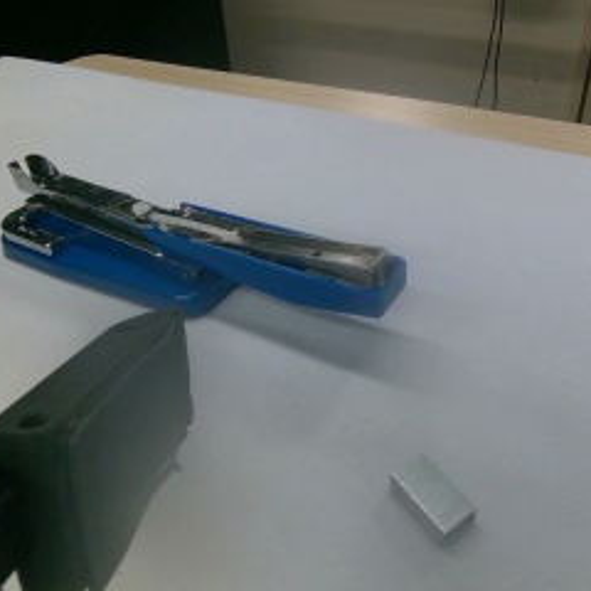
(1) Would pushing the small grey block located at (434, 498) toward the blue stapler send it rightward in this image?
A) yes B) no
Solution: B) no
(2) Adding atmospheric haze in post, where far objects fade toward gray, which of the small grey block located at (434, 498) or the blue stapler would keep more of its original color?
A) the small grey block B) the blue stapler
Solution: A) the small grey block
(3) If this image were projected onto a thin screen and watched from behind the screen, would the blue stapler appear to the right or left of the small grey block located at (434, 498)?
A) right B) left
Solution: A) right
